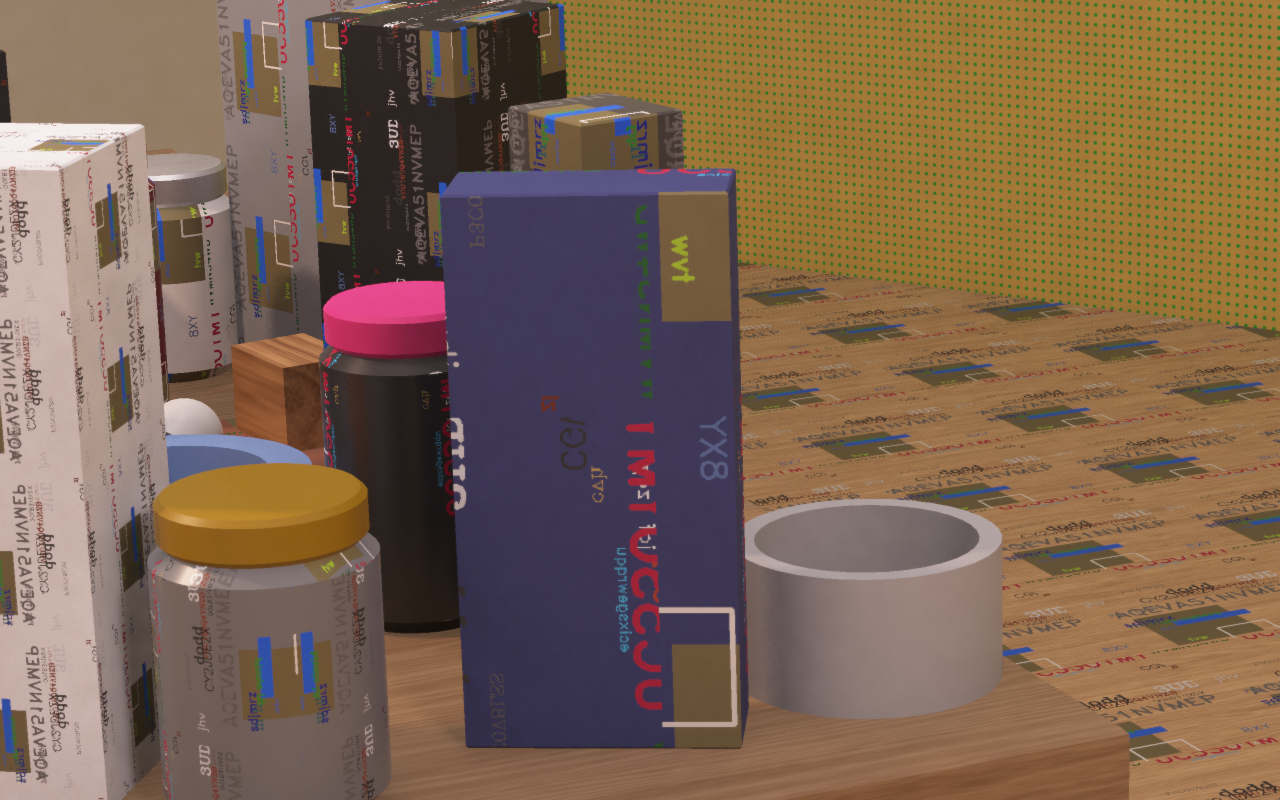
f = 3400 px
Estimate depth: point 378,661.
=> 3.4 feet.
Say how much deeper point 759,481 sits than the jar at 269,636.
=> 9.9 feet.
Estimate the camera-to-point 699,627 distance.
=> 3.5 feet.
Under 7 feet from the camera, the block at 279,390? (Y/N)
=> Y.
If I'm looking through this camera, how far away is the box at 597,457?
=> 3.5 feet.
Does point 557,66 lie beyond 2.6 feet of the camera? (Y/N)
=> Y.
